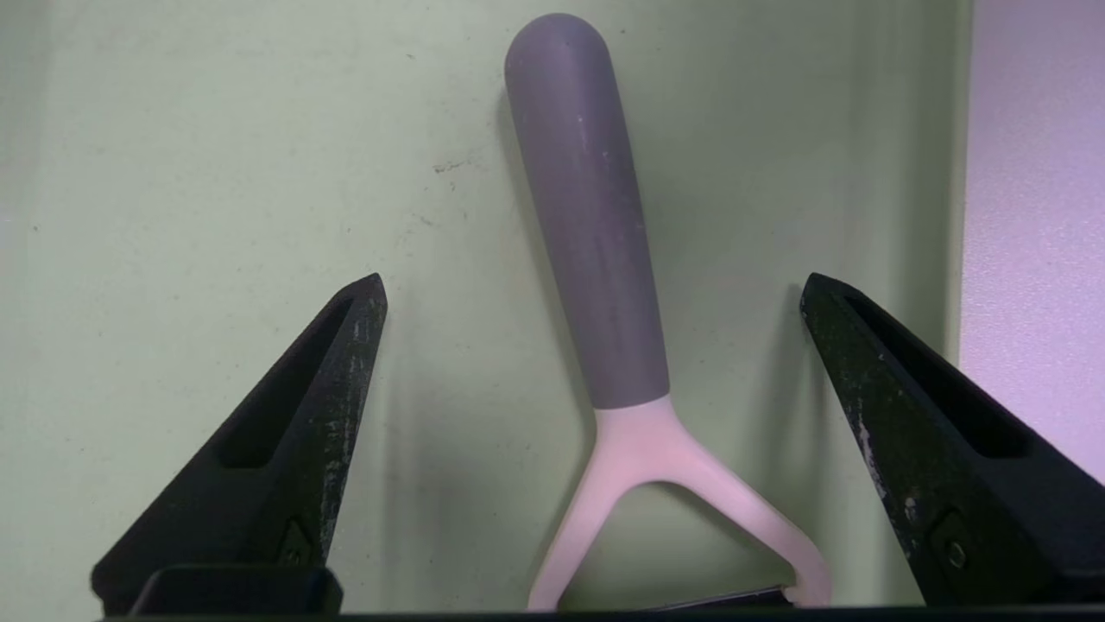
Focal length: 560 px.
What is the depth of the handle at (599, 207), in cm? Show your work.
True span: about 2.1 cm
Endpoints: (540, 221), (639, 199)
Apparent span = sqrt((639 - 540)^2 + (221 - 199)^2) = 101 px
Distance = focal length * true span / apparent span = 560 * 2.1 / 101 = 11.6 cm
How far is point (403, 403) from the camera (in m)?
0.134
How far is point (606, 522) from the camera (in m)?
0.128
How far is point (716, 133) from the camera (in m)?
0.128
